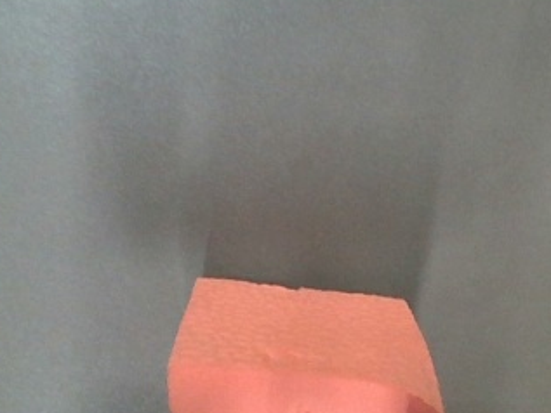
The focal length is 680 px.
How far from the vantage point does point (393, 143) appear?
0.655 feet

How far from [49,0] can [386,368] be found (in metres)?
0.131

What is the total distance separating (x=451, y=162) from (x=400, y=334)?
63 millimetres

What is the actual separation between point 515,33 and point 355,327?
10.3 centimetres

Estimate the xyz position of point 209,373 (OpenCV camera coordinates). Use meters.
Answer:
(-0.013, 0.033, 0.135)

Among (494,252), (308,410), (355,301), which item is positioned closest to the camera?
(308,410)

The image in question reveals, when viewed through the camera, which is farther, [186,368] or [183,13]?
[183,13]

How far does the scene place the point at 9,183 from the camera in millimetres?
193

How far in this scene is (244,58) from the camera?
0.630 ft

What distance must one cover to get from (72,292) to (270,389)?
87 millimetres

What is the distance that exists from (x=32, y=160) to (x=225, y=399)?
0.096 metres

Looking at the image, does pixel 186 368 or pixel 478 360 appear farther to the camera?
pixel 478 360

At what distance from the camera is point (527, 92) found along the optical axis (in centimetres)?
20.0

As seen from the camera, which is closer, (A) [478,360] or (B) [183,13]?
(B) [183,13]

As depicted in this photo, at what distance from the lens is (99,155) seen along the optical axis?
0.636ft

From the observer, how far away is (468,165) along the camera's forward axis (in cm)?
20.3

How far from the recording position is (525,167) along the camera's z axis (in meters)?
0.205

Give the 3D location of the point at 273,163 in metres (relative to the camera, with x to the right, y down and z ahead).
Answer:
(0.000, -0.012, 0.198)

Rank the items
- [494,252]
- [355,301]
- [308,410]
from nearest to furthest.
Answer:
1. [308,410]
2. [355,301]
3. [494,252]

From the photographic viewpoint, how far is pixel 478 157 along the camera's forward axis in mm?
203

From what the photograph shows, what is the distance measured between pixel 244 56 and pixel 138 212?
5.4 centimetres

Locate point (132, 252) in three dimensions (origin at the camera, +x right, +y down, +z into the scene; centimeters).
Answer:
(-4.1, 1.3, 19.9)

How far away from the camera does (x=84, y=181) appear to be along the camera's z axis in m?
0.195
